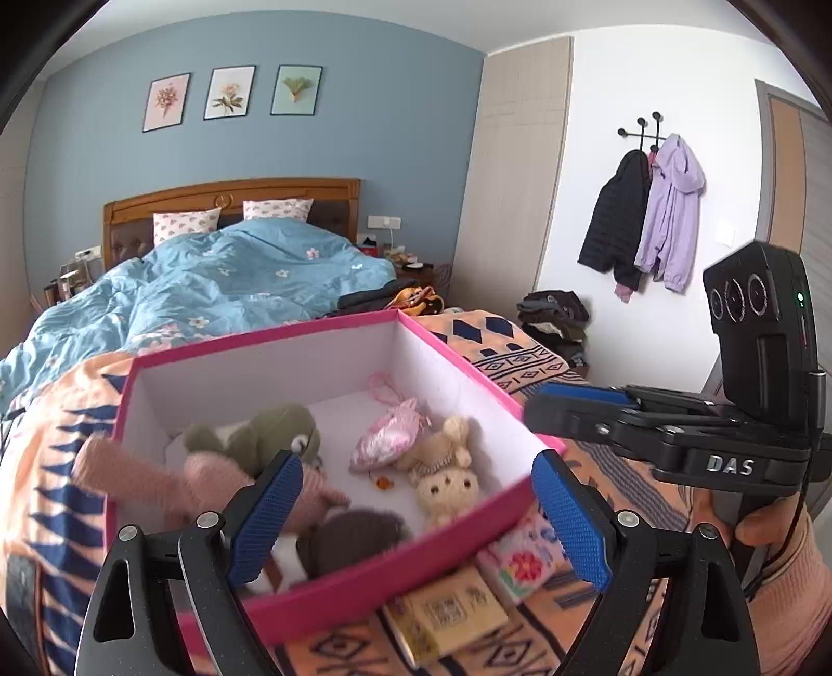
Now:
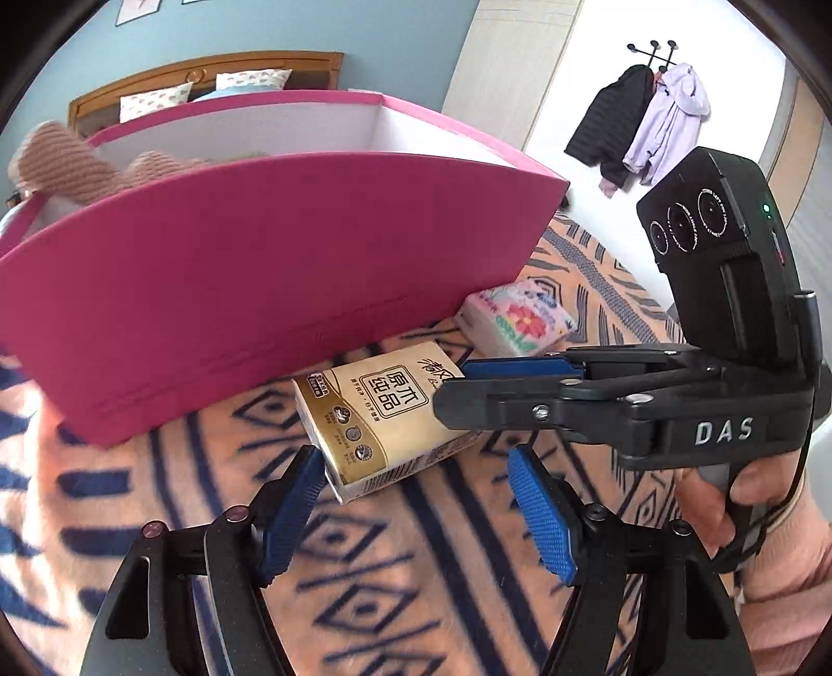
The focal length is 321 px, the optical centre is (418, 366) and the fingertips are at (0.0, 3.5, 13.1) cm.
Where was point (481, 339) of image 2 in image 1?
[493, 587]
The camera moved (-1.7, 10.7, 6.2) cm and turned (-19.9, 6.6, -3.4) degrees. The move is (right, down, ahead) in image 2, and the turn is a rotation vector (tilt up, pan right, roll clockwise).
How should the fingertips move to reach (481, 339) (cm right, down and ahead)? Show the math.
In image 1: (493, 587)
Lens distortion: too large to triangulate
Depth ~ 19.2 cm
Right of the camera ~ 3.9 cm
Down from the camera ~ -1.7 cm
From the fingertips = (right, down, depth) - fingertips = (3.9, -1.7, 19.2) - (0.0, 3.5, 13.1) = (3.9, -5.2, 6.1) cm
Between the fingers? no
